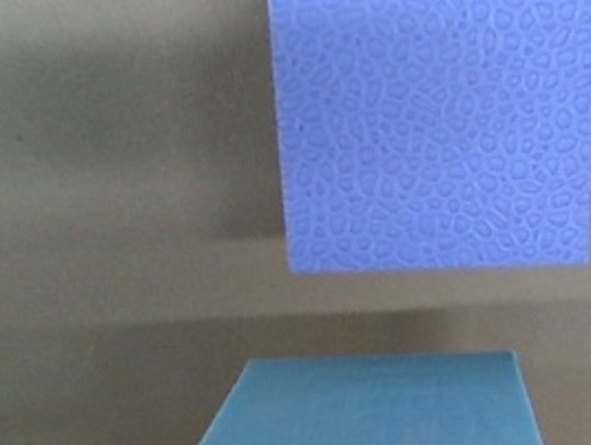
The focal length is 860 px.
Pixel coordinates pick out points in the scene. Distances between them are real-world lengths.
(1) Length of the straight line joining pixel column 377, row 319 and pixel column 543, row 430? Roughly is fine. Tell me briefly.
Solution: Approximately 6 centimetres.
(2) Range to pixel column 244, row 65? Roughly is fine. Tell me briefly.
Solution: Roughly 22 centimetres.
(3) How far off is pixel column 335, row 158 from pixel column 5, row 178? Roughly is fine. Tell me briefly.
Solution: Just about 11 centimetres.
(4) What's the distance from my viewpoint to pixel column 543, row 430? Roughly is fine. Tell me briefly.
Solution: I'd estimate 24 centimetres.
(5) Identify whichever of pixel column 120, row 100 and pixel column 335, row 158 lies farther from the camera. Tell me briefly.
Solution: It would be pixel column 120, row 100.
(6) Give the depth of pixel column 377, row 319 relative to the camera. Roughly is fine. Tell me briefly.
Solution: 24 centimetres.
